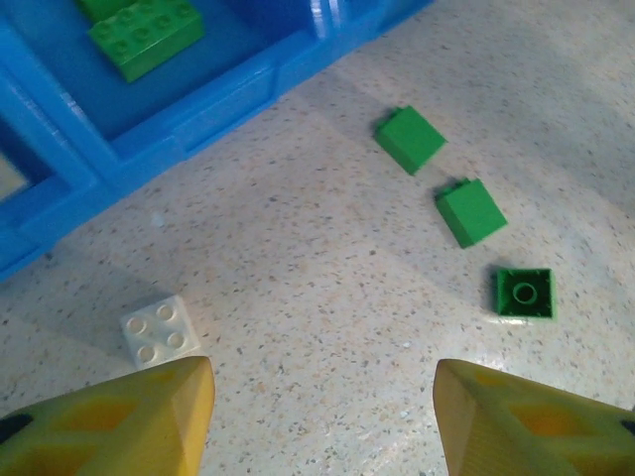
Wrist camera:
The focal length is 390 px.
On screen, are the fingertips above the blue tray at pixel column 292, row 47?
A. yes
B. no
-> B.
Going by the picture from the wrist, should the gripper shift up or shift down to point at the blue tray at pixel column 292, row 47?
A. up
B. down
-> A.
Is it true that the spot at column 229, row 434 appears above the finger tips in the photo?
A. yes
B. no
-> B.
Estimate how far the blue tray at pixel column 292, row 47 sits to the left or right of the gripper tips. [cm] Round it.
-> 2 cm to the left
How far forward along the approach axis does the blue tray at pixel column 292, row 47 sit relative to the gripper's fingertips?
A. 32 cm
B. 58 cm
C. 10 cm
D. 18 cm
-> D.
